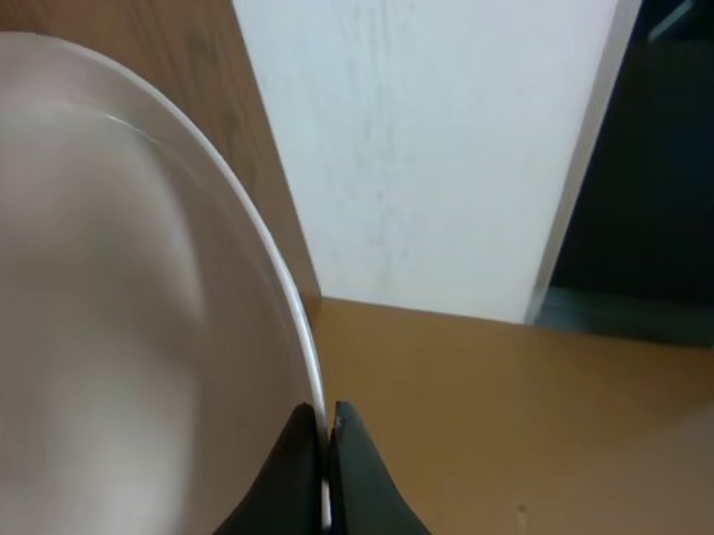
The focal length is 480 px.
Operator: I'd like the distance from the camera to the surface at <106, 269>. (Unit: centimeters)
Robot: Approx. 13.7cm
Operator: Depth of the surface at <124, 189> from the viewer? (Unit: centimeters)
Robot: Approx. 13.3cm
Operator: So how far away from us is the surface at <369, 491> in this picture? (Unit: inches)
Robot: Approx. 2.4in
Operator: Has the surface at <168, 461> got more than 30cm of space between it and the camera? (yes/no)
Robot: No
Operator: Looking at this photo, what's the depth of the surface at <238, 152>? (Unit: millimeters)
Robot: Approx. 526mm
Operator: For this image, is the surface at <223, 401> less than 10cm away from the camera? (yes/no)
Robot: No
